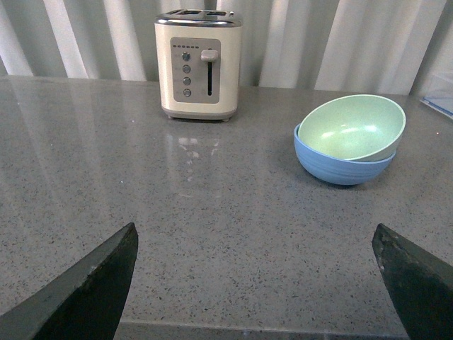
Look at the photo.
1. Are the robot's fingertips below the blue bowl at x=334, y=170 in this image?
yes
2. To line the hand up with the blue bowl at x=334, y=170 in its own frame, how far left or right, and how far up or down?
0.131 m right / 0.108 m down
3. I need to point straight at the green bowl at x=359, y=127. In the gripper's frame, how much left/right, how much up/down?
0.193 m right / 0.083 m down
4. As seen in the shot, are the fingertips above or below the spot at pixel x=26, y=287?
above
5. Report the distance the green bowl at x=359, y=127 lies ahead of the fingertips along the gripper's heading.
0.327 m
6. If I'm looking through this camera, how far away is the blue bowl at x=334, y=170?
0.364 m
